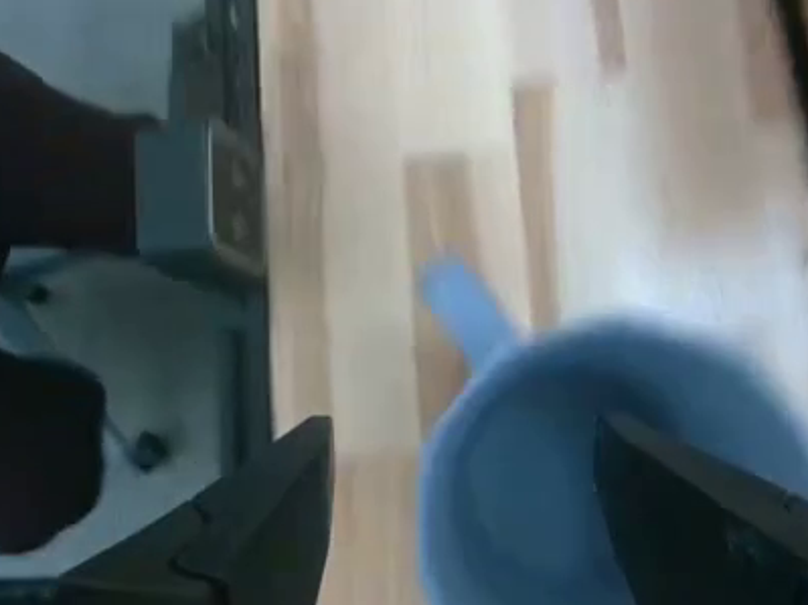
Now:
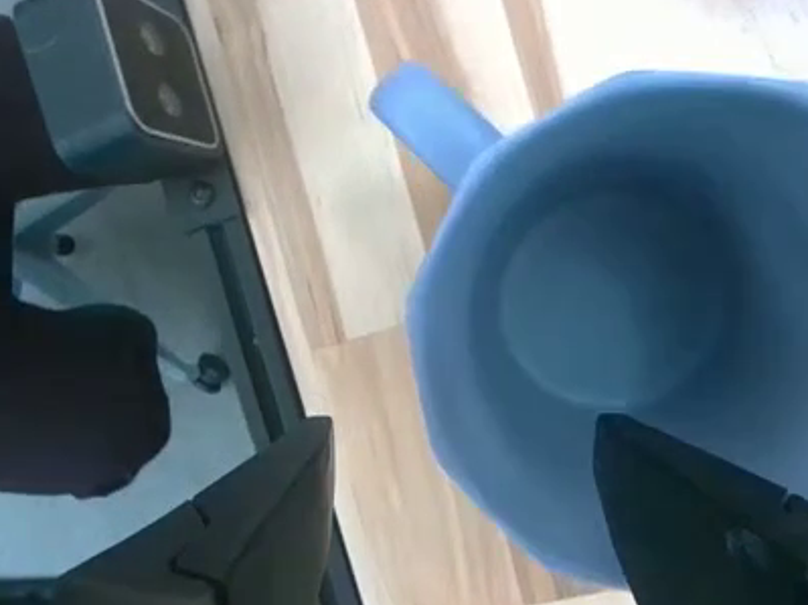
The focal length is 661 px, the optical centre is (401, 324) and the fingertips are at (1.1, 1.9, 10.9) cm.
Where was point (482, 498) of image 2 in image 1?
out of view
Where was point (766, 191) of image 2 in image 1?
[700, 415]
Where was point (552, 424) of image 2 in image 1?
[500, 575]
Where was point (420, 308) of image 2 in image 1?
[430, 462]
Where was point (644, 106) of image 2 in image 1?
[630, 339]
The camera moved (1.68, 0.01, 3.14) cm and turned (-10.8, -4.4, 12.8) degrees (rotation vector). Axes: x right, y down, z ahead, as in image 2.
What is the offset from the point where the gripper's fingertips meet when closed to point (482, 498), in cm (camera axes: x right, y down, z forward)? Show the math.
Same point in image 1: out of view, so can't triangulate
Depth ≈ 11.2 cm
Right of the camera = (x - centre x) · depth / focal length = (482 - 401) · 11.2 / 661 = 1.4 cm
Down from the camera = (y - centre y) · depth / focal length = (498 - 324) · 11.2 / 661 = 2.9 cm
Offset = (right, down, depth) - fingertips = (1.4, 2.9, 11.2) - (1.1, 1.9, 10.9) = (0.3, 1.0, 0.3) cm
Would closing now pinch that exact spot? maybe
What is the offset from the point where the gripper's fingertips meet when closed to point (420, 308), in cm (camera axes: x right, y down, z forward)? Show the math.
Same point in image 1: (430, 462)
Lens distortion: small
Without the rotation = (430, 462) rotated by (10.8, 4.4, -12.8) degrees = (496, 322)
Shift in x = 496 - 420 = 76 px
Pixels from centre = 496 - 401 = 95 px
Depth = (focal length · move right - pixels from centre · move ahead) / shift = (661 · 1.68 - 95 · 3.14) / 76 = (1110.48 - 298.3) / 76 = 812.18 / 76 = 10.7 cm
Right of the camera = (x - centre x) · depth / focal length = (420 - 401) · 10.7 / 661 = 0.3 cm
Down from the camera = (y - centre y) · depth / focal length = (308 - 324) · 10.7 / 661 = -0.3 cm
Offset = (right, down, depth) - fingertips = (0.3, -0.3, 10.7) - (1.1, 1.9, 10.9) = (-0.8, -2.2, -0.2) cm
Would closing now pinch that exact spot? no
